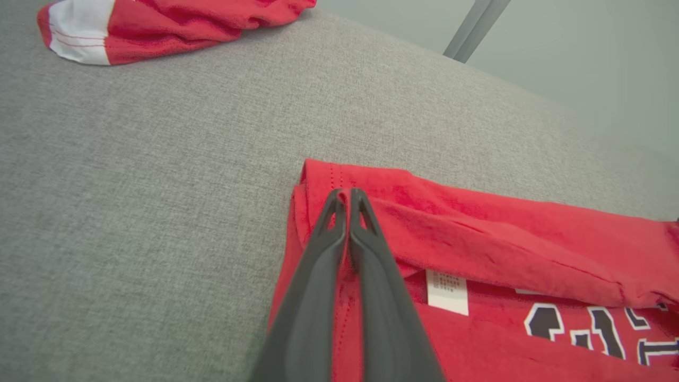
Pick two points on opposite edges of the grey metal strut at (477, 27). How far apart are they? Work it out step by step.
True size ≈ 6.1 cm
Edges: (464, 18), (486, 34)
Size in pixels = √((486 − 464)² + (34 − 18)²) = 27 px
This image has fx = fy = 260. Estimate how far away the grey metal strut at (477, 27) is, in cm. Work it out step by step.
Depth = focal length × true size / size in pixels = 260 × 6.1 / 27 = 58.7 cm
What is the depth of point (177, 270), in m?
0.112
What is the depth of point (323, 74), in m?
0.216
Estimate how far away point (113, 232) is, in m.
0.112
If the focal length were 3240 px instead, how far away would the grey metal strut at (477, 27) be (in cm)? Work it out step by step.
Depth = focal length × true size / size in pixels = 3240 × 6.1 / 27 = 732.0 cm
